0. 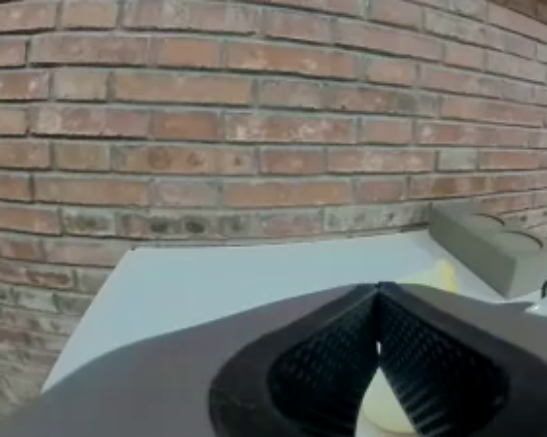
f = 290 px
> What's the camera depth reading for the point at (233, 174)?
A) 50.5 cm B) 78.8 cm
A) 50.5 cm
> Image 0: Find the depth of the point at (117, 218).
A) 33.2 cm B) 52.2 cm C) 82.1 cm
B) 52.2 cm
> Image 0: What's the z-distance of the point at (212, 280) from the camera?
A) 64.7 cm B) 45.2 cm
B) 45.2 cm
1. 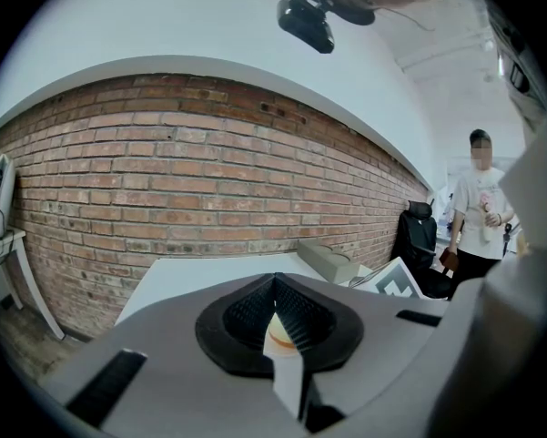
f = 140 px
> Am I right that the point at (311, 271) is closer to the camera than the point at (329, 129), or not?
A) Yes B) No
A) Yes
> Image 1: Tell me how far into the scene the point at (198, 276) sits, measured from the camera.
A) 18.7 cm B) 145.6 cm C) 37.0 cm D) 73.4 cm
C) 37.0 cm
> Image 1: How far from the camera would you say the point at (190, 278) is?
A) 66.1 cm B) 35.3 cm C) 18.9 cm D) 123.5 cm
B) 35.3 cm
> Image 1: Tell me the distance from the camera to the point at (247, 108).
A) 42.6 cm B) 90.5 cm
A) 42.6 cm
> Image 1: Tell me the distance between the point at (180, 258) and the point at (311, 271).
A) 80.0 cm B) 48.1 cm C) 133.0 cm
B) 48.1 cm
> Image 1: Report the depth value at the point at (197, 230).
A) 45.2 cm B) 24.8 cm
A) 45.2 cm
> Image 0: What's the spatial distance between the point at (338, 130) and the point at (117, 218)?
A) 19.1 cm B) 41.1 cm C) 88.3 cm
B) 41.1 cm
